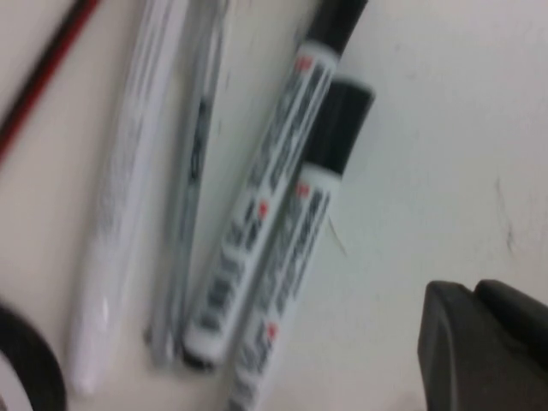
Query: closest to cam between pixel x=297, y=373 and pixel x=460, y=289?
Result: Pixel x=460, y=289 is in front.
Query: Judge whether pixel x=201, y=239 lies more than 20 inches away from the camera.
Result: nope
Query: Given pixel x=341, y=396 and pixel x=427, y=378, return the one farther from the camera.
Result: The farther one is pixel x=341, y=396.
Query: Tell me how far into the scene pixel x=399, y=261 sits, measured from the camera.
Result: It's about 7.5 inches away.
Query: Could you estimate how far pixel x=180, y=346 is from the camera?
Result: I'd estimate 7.4 inches.
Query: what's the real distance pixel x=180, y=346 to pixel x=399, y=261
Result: Somewhere around 3.4 inches.
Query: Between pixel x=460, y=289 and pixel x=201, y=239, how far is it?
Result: About 3.9 inches apart.
